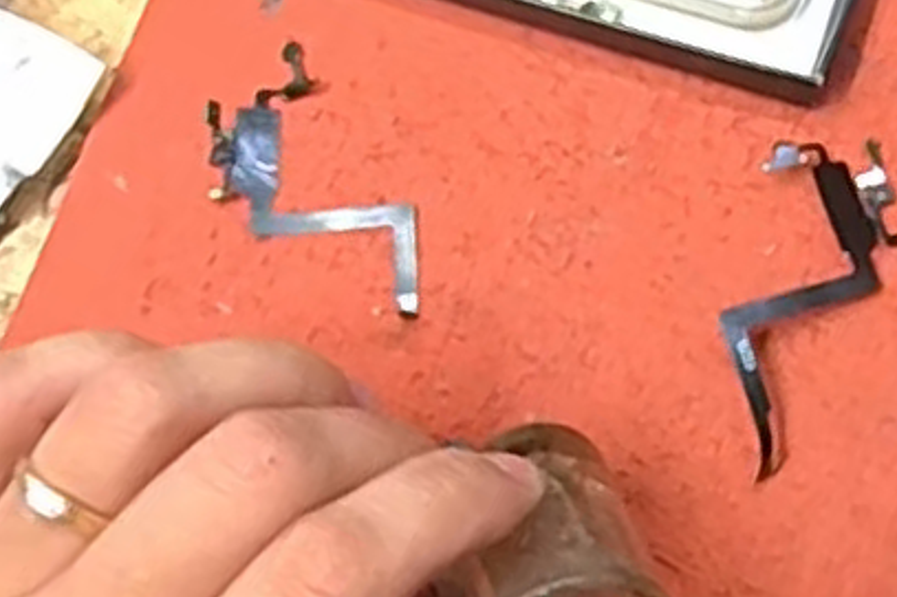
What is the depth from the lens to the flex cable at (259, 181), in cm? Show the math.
Edge pixels: (255, 92), (414, 320)
Actual span parallel to the image plane: about 6.5 cm
Apparent span = sqrt((414 - 255)^2 + (320 - 92)^2) = 278 px
Focal length: about 1300 px
Depth = focal length * actual span / apparent span = 1300 * 6.5 / 278 = 30.4 cm
